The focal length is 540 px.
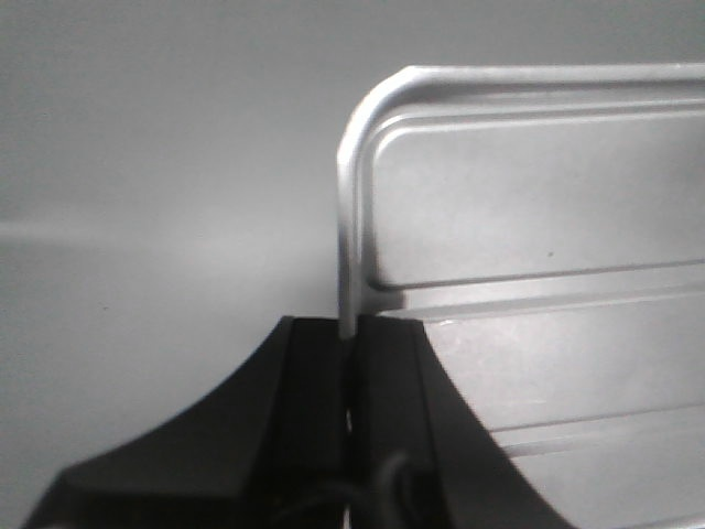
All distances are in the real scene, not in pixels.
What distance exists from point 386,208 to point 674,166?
0.080 meters

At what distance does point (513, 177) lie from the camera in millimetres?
143

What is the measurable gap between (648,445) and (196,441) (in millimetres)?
158

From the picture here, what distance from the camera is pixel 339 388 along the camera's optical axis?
93mm

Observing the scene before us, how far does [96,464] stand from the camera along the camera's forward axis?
6.1cm

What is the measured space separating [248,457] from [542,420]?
12.6 centimetres

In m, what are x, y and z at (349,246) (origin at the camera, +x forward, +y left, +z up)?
(0.129, -0.002, -0.001)

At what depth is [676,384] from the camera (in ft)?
0.549

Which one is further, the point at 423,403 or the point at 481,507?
the point at 423,403

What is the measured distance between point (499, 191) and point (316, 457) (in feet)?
0.300

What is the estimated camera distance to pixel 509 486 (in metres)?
0.065

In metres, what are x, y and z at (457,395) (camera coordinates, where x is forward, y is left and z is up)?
(0.089, -0.019, -0.025)

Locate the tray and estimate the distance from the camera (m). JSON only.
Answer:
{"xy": [529, 220], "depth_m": 0.147}

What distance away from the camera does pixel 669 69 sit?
0.135 m

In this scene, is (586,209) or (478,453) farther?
(586,209)

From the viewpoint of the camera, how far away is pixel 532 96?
0.135 meters

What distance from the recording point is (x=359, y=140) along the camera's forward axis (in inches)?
4.93

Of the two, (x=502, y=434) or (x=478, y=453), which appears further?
(x=502, y=434)
